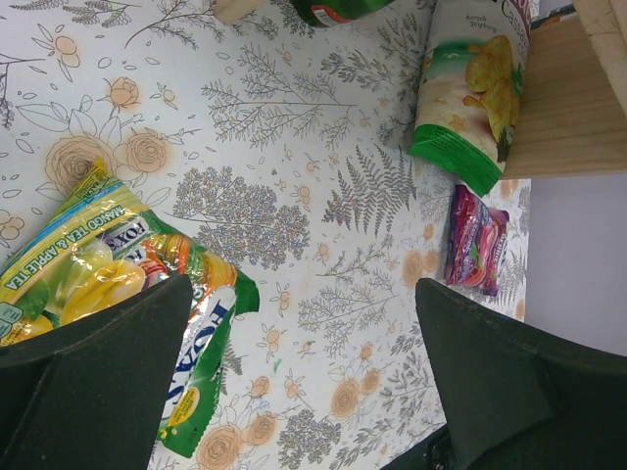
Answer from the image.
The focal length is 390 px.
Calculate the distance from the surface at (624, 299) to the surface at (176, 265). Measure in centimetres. 74.4 centimeters.
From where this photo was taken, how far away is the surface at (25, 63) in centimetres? 21.3 centimeters.
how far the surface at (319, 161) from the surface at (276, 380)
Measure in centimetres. 20.4 centimeters.
